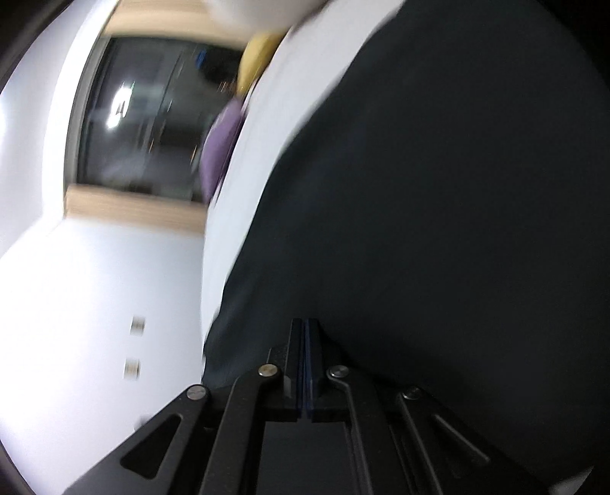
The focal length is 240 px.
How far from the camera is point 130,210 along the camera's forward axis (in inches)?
81.82

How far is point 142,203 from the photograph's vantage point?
2124 millimetres

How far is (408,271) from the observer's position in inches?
3.46

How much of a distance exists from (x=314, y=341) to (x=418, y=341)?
46 millimetres

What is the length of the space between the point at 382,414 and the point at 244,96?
45.23 inches

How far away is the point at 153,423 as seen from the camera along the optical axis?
0.05m

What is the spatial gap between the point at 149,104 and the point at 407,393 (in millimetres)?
3668

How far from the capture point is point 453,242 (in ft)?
0.25

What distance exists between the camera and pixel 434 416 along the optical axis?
56 mm

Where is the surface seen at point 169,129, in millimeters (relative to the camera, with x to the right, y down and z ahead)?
(-1852, -1811, 2450)

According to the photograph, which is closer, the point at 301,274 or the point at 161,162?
the point at 301,274

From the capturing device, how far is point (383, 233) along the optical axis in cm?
9.8

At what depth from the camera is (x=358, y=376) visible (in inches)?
3.11

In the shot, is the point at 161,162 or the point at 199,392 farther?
the point at 161,162

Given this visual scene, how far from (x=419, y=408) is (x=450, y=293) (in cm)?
4.3

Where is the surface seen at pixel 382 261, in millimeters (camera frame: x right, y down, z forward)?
(33, 0, 97)

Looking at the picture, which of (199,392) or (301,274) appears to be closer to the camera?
(199,392)

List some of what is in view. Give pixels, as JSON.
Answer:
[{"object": "pants", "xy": [438, 190]}]
